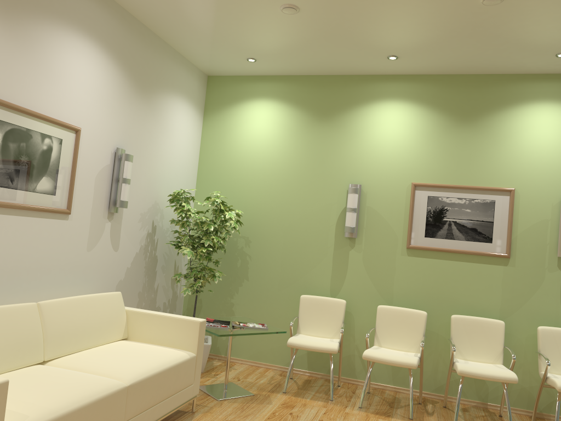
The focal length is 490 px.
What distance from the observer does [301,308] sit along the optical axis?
5153mm

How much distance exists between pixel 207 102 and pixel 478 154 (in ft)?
10.4

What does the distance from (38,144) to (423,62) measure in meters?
3.61

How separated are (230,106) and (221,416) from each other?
349cm

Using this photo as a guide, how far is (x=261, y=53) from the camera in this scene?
5.06 m

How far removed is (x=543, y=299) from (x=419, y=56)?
2.64 m

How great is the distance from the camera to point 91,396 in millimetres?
2668

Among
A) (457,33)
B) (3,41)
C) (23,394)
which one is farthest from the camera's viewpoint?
(457,33)

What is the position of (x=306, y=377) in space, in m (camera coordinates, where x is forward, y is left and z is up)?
(5.20, -0.28, -1.79)

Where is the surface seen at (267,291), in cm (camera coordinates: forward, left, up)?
(551, 15, -92)

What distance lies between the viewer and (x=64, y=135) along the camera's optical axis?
374cm

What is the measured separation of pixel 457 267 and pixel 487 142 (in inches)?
51.9

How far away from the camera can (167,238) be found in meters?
5.34

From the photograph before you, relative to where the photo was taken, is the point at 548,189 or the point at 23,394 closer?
the point at 23,394

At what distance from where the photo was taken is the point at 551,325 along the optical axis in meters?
4.66

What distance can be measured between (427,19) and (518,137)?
1712 mm

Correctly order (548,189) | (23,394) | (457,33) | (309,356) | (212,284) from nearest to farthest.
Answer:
(23,394) → (457,33) → (548,189) → (309,356) → (212,284)

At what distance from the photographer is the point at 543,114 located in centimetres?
484

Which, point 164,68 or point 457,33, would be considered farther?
point 164,68

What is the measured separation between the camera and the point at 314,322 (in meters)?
5.10

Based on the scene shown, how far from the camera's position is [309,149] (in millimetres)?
5503

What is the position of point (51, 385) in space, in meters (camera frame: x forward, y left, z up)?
(2.70, 1.27, -0.97)
